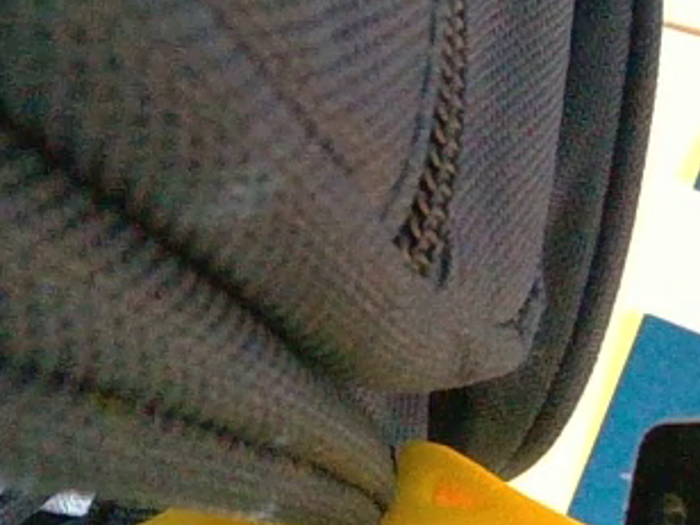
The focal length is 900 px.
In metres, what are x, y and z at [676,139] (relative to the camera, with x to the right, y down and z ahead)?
(0.272, -0.103, 0.739)

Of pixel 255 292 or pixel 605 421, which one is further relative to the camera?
pixel 605 421

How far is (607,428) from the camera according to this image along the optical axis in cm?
71.0

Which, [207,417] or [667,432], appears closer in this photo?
[207,417]

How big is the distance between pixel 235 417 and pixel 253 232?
0.01m

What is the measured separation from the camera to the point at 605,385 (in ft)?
2.35

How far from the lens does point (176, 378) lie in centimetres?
6.5

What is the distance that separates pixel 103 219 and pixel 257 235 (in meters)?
0.01

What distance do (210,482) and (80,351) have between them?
1.5 cm

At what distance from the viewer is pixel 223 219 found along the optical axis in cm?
6.9

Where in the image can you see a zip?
(448,85)

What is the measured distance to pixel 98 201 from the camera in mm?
60

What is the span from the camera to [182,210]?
0.214ft

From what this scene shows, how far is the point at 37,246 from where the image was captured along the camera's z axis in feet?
0.18

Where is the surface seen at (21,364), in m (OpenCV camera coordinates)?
(-0.020, 0.006, 0.056)

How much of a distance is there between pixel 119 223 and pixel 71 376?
1.1 centimetres

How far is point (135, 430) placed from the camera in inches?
2.45
